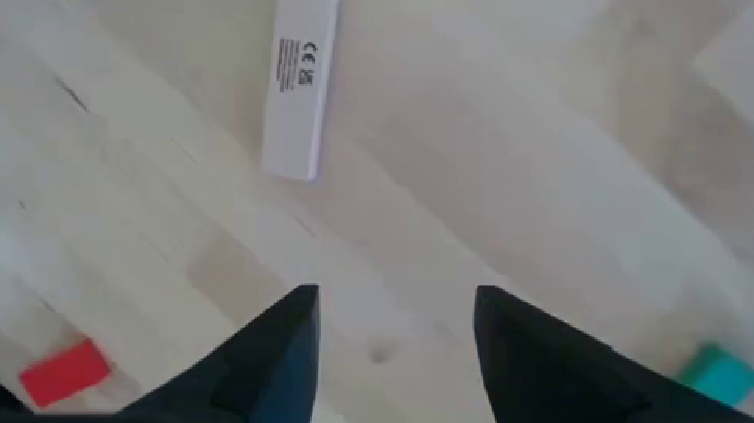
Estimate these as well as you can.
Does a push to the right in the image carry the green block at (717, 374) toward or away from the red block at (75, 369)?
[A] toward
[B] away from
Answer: B
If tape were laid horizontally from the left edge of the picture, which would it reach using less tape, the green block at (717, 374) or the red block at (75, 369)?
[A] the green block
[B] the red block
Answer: B
